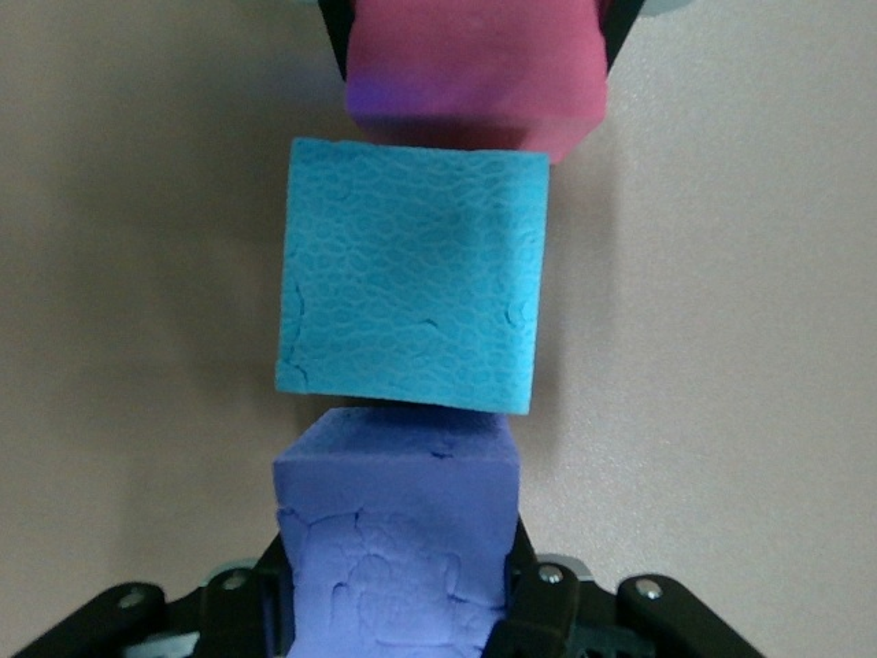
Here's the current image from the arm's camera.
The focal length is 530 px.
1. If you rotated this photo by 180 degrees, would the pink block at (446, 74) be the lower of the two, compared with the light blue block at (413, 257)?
Yes
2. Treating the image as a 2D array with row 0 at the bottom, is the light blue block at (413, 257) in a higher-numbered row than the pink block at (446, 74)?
No
